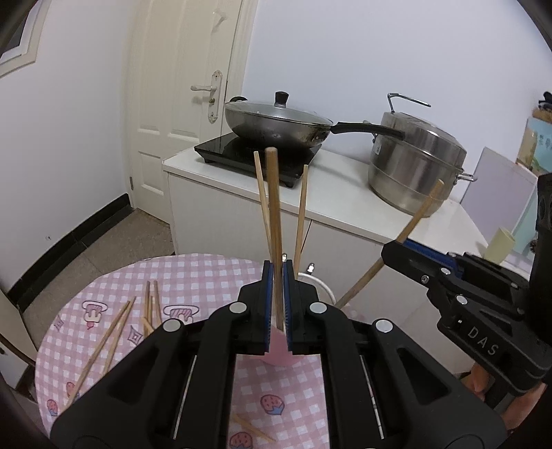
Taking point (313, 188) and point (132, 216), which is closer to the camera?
point (313, 188)

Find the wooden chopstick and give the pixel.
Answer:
[274,214]

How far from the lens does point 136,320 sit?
0.22 m

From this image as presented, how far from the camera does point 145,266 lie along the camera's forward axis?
30.4 cm

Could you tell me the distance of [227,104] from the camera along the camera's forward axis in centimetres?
54.2

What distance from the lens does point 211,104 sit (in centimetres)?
85.8

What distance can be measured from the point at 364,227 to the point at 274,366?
301 millimetres

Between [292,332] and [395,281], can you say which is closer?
[292,332]

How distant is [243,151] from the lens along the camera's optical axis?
515 millimetres

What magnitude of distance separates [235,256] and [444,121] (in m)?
0.89

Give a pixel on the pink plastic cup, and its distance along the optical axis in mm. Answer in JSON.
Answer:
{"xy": [279, 355], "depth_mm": 197}

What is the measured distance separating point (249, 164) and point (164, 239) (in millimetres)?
1097

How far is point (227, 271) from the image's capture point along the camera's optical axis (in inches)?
13.24

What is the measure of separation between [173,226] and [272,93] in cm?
62.1

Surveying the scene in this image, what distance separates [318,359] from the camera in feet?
0.76

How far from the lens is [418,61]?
505 mm

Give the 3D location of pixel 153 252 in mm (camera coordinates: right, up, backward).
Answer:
(-776, -249, -1152)

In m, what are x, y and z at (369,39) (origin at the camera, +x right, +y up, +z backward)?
(0.335, 0.633, -0.531)

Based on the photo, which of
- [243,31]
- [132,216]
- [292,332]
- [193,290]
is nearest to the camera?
[292,332]
